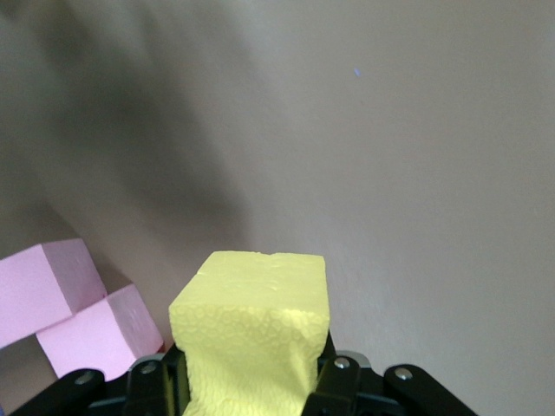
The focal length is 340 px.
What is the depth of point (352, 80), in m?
0.327
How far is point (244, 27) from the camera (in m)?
0.319
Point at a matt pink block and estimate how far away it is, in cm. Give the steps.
Pixel: (50, 281)
Edges: (23, 251), (55, 323)
Span in the image = √((55 - 23)² + (323 - 251)²) = 79 px
Actual span ≈ 5.9 cm
Depth = focal length · actual span / span in the image = 340 · 5.9 / 79 = 25.4 cm
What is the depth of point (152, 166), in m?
0.315
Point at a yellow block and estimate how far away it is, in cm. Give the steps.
Pixel: (249, 320)
Edges: (173, 333), (327, 333)
Span in the image = 327 - 173 = 154 px
Actual span ≈ 5.6 cm
Depth = focal length · actual span / span in the image = 340 · 5.6 / 154 = 12.4 cm
